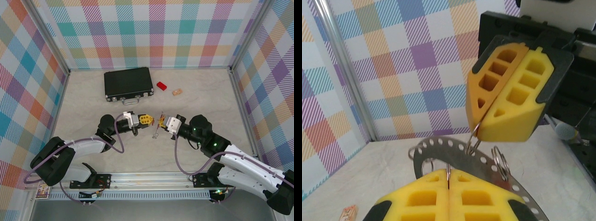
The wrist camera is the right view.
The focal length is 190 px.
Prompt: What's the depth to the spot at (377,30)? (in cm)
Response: 70.2 cm

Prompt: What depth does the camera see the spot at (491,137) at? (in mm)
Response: 109 mm

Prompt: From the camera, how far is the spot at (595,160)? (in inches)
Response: 14.3 in

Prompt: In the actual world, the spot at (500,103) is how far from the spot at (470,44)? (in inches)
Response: 23.4 in

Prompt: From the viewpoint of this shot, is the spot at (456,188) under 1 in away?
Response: no

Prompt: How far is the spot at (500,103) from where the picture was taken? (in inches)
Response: 4.2 in

